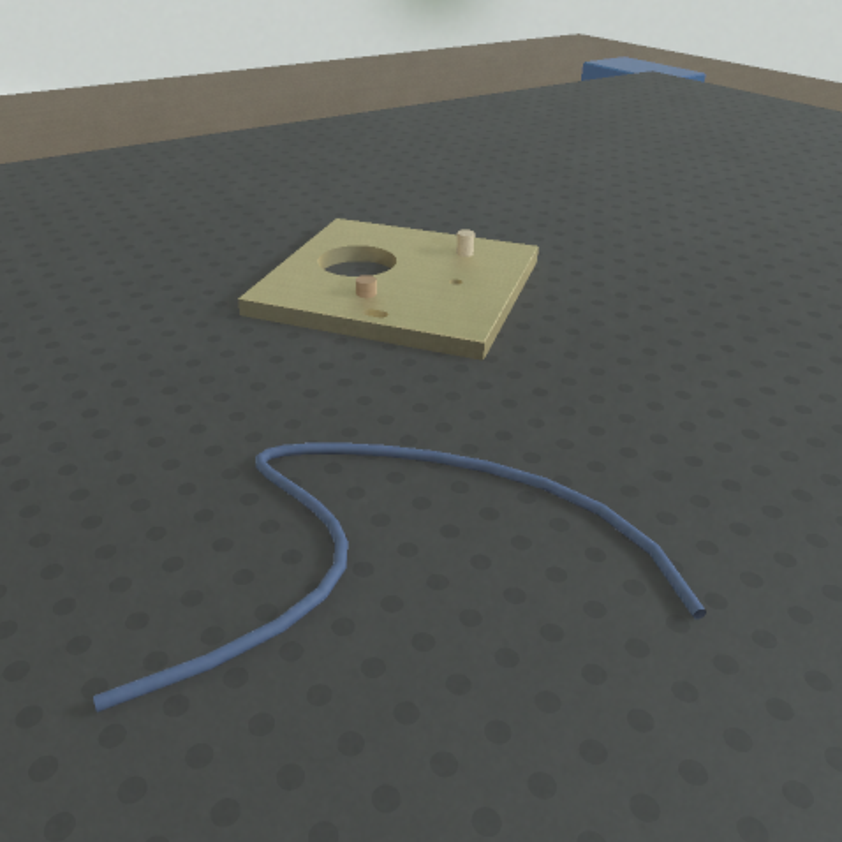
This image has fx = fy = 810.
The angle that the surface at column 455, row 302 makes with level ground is 0°.
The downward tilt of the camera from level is 34°.
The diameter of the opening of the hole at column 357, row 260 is 4.3 cm.
